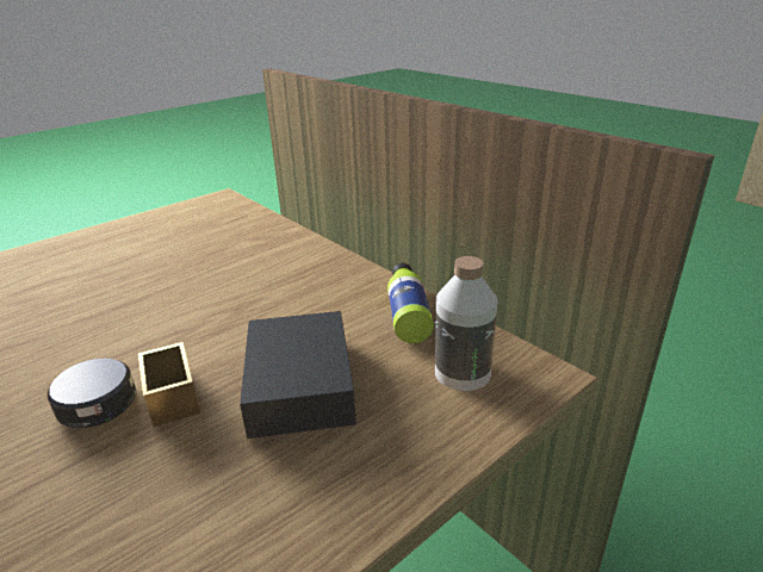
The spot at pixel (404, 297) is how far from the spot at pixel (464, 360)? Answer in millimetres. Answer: 142 millimetres
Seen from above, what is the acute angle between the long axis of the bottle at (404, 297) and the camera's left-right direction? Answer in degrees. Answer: 86 deg
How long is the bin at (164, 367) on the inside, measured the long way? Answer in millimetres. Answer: 72 millimetres
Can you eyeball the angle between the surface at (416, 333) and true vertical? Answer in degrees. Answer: 0 deg
